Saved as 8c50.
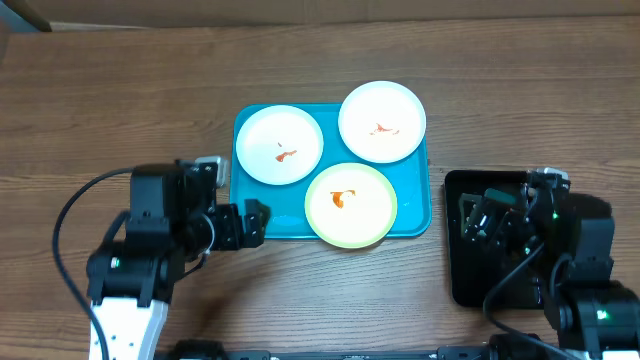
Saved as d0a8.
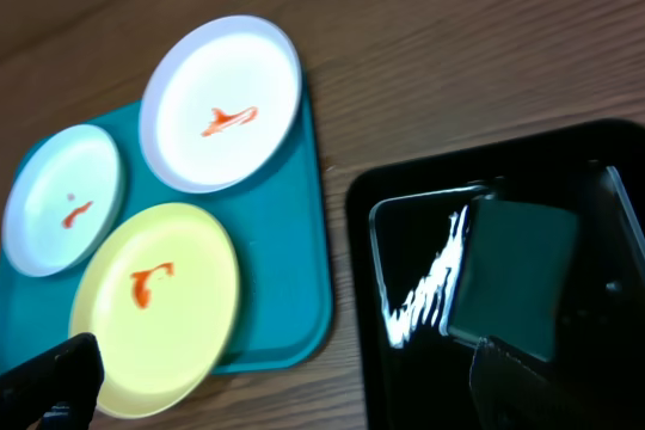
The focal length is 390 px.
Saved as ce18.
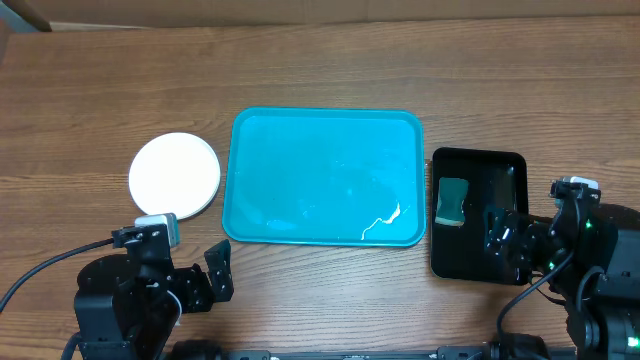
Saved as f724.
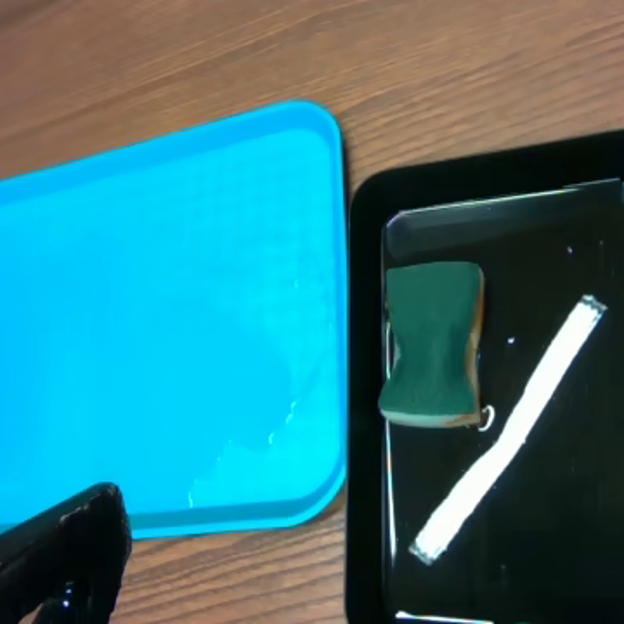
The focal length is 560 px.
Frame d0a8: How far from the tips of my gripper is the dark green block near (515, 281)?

19.9 cm

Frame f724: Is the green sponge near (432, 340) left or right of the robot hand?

right

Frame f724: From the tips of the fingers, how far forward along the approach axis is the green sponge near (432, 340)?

21.2 cm

